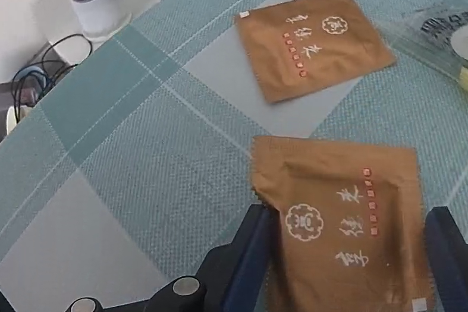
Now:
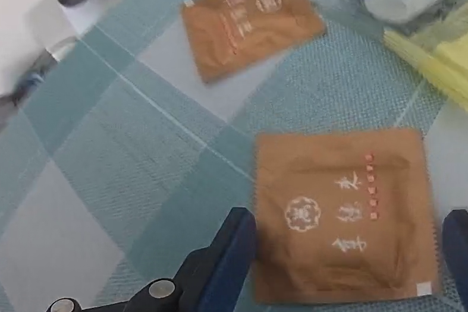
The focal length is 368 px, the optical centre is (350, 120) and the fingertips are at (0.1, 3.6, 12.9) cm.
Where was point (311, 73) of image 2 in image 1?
[384, 104]
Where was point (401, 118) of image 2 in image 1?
out of view
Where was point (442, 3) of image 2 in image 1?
out of view
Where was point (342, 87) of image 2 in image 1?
[416, 122]
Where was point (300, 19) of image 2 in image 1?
[368, 46]
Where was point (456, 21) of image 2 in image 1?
out of view
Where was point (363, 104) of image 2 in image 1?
[437, 140]
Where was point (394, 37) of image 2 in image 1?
out of view
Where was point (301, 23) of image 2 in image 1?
[370, 51]
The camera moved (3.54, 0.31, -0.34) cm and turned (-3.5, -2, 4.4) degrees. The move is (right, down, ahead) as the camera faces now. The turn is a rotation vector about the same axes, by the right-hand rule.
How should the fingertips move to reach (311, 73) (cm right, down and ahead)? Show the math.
Match in image 1: (384, 104)
Lens distortion: small
With the camera's turn undone = (384, 104) rotated by (3.5, 2, -4.4) degrees = (395, 78)
Shift in x = 395 - 311 = 84 px
Pixels from centre = 395 - 350 = 45 px
Depth = (focal length * move right - pixels from centre * move ahead) / shift = (368 * 3.54 - 45 * (-0.34)) / 84 = (1302.72 - (-15.3)) / 84 = 1318.02 / 84 = 15.7 cm
Right of the camera = (x - centre x) * depth / focal length = (311 - 350) * 15.7 / 368 = -1.7 cm
Down from the camera = (y - centre y) * depth / focal length = (73 - 120) * 15.7 / 368 = -2.0 cm
Offset = (right, down, depth) - fingertips = (-1.7, -2.0, 15.7) - (0.1, 3.6, 12.9) = (-1.8, -5.6, 2.8) cm
Would the fingertips close on that exact spot? no
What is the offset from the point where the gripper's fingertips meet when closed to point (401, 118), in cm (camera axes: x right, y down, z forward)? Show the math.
Match in image 1: out of view, so can't triangulate
Estimated depth: about 14.4 cm
Right of the camera = (x - centre x) * depth / focal length = (401 - 350) * 14.4 / 368 = 2.0 cm
Down from the camera = (y - centre y) * depth / focal length = (118 - 120) * 14.4 / 368 = -0.1 cm
Offset = (right, down, depth) - fingertips = (2.0, -0.1, 14.4) - (0.1, 3.6, 12.9) = (1.9, -3.7, 1.5) cm
Would the fingertips close on that exact spot? no
